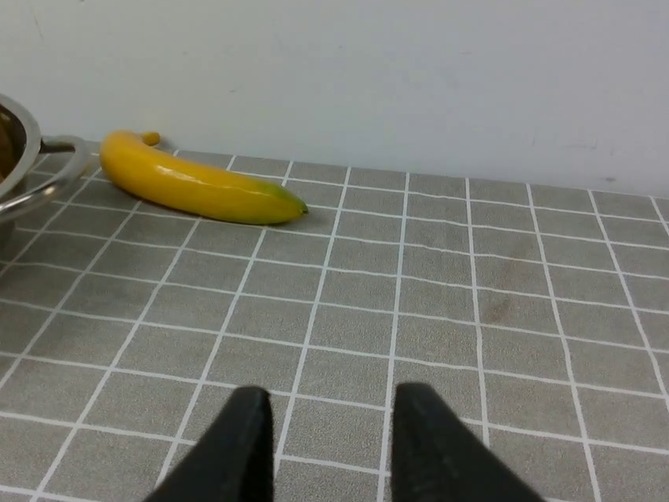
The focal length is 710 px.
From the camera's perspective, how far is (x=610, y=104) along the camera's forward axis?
525 mm

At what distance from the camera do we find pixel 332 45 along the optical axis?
518 mm

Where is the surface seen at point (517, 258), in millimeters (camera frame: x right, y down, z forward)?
(116, 5, 457)

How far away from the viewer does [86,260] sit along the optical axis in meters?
0.440

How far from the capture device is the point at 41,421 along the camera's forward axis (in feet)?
1.072

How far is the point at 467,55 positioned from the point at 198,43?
19.6cm

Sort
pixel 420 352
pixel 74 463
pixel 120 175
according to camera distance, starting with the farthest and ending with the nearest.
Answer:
pixel 120 175
pixel 420 352
pixel 74 463

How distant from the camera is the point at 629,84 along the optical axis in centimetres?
51.4

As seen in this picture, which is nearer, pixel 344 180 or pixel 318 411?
pixel 318 411

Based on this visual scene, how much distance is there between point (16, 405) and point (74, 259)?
0.418 feet

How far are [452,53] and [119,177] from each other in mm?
252

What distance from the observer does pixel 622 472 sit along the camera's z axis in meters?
0.313

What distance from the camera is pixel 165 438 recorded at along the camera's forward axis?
1.049 feet

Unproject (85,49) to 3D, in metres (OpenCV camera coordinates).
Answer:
(-0.190, -0.154, 0.540)

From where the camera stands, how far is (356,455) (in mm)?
315

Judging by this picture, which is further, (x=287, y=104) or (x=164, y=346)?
(x=287, y=104)

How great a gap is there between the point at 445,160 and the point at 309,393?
10.96 inches

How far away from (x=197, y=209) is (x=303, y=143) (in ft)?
0.416

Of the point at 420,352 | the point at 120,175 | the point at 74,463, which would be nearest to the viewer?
the point at 74,463

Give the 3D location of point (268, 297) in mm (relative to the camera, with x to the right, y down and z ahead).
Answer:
(-38, 27, 412)

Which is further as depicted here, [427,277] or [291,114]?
[291,114]

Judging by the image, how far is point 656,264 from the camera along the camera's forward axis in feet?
1.509

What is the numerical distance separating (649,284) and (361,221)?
0.602 ft
